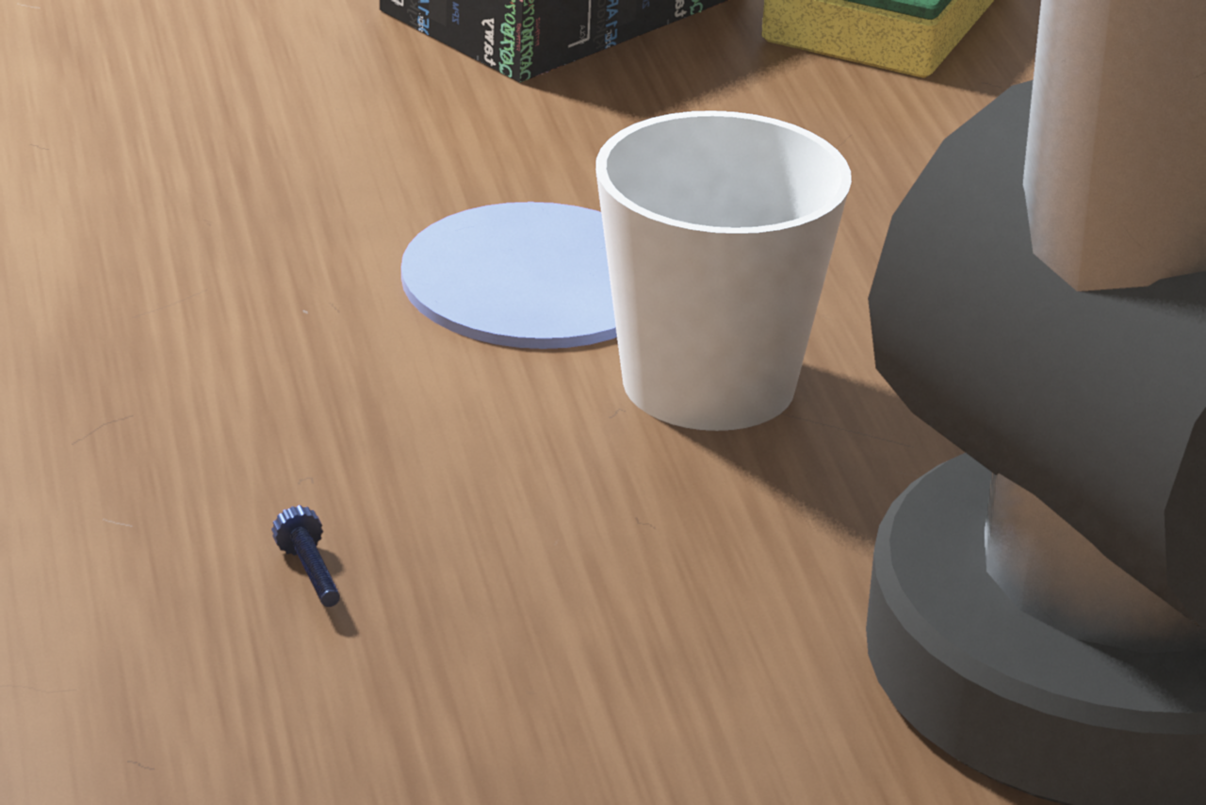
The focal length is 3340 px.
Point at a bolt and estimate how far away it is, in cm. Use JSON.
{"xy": [303, 542], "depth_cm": 96.3}
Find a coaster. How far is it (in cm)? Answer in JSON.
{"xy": [514, 275], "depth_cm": 110.8}
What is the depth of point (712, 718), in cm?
91.6
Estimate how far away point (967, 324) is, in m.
0.873
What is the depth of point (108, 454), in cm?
101.5
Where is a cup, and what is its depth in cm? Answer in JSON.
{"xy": [717, 287], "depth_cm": 100.3}
